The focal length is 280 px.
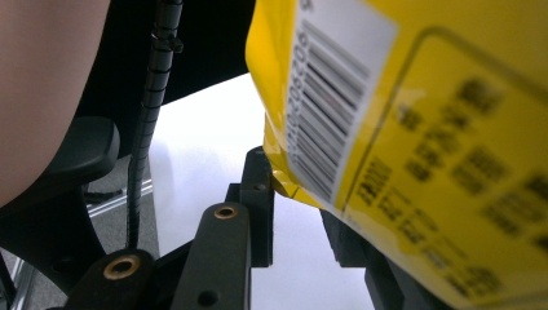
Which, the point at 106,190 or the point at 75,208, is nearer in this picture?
the point at 75,208

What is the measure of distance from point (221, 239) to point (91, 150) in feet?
0.75

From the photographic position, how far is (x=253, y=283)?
202 millimetres

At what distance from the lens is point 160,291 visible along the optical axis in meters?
0.07

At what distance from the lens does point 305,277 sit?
198 mm

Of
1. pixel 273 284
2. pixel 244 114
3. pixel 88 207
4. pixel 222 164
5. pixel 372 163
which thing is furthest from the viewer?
pixel 88 207

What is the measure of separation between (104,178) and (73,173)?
1228 millimetres

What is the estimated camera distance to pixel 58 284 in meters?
0.33

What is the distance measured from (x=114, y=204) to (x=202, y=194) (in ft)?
3.55

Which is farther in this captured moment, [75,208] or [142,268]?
[75,208]

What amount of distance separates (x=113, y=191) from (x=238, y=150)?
1.13m

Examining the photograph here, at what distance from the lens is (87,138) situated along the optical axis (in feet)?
0.83

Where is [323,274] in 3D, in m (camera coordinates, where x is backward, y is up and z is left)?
(-0.196, -0.084, -0.035)

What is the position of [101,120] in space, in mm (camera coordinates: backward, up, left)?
(-277, 34, 170)

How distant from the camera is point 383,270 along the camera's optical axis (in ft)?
0.25

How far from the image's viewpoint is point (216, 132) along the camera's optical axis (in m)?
0.33

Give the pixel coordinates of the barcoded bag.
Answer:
(419, 129)

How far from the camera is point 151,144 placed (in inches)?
13.40
